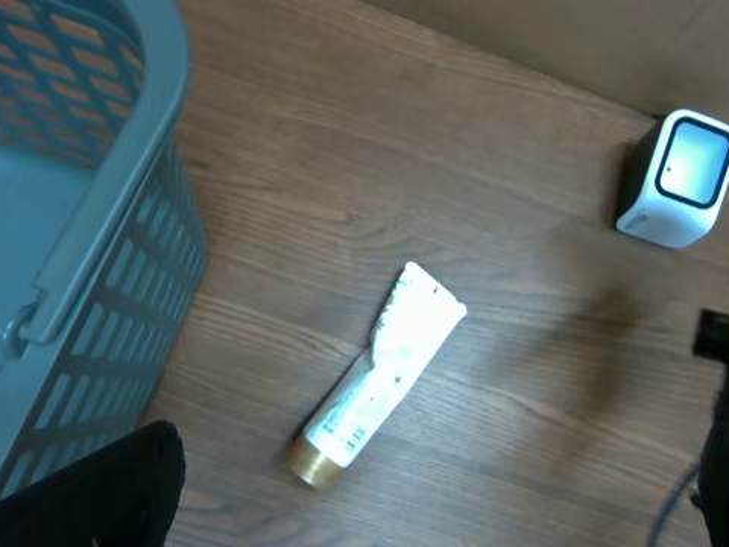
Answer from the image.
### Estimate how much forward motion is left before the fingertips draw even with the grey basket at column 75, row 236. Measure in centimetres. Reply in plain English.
The approach-axis offset between the TCP and the grey basket is 11.0 cm.

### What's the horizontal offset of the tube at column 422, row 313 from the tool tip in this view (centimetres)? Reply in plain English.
To be in line with the tube at column 422, row 313, the fingertips should slide 1.1 cm left.

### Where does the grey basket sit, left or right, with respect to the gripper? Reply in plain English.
The side of the gripper that the grey basket is on is the left.

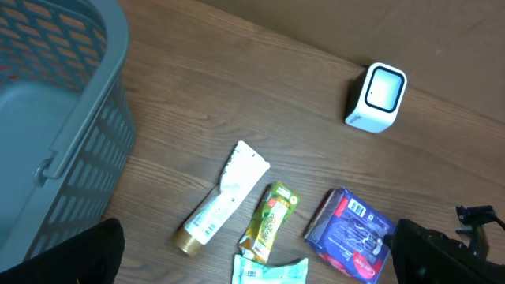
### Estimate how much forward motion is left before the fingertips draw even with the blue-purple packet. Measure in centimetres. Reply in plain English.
The approach-axis offset between the TCP and the blue-purple packet is 26.4 cm.

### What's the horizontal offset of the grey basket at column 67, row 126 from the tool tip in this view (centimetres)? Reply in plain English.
To be in line with the grey basket, the fingertips should slide 14.2 cm left.

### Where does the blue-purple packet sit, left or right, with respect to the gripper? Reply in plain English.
The side of the gripper that the blue-purple packet is on is the right.

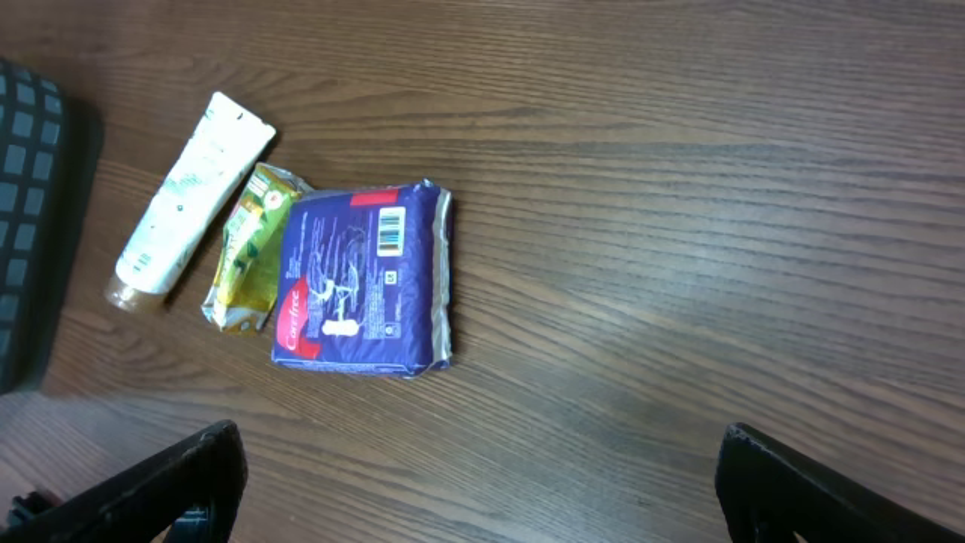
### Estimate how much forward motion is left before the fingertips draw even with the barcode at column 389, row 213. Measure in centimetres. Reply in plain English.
The approach-axis offset between the TCP and the barcode at column 389, row 213 is 23.9 cm.

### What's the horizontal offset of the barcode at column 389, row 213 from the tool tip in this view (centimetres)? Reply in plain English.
To be in line with the barcode at column 389, row 213, the fingertips should slide 6.0 cm left.

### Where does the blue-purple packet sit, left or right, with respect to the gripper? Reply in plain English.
The side of the gripper that the blue-purple packet is on is the left.

